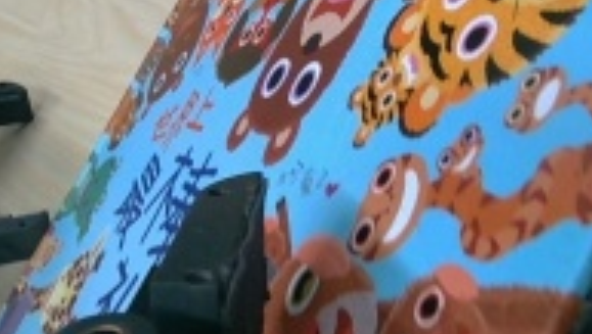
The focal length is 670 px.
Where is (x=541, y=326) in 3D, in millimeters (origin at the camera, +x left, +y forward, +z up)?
(-25, 66, -16)

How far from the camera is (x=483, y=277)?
7.5 centimetres

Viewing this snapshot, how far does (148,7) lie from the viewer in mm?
337

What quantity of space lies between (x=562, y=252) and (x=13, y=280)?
29.7 cm

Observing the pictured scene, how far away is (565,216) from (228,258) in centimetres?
3.9

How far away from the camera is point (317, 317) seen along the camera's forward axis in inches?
3.95

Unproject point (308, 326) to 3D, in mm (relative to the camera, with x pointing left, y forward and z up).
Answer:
(-2, 102, -24)

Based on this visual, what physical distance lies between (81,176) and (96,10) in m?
0.11

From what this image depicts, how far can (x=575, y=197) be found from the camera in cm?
7.0

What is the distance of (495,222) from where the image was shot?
7.8cm

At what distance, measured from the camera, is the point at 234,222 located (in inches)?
3.59

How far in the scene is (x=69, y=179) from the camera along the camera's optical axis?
325mm

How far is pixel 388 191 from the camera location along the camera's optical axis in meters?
0.10

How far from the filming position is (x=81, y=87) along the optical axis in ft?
1.14

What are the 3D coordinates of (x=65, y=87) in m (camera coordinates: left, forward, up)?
(0.120, 0.355, 0.042)
